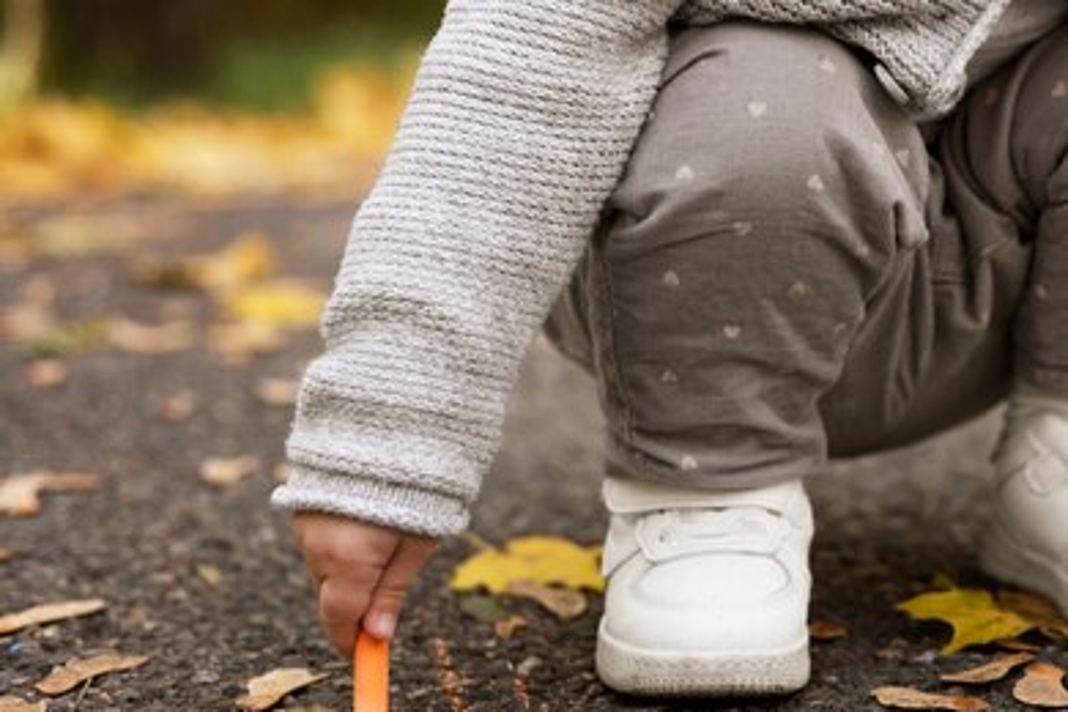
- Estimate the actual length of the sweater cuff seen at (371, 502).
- 2.4in
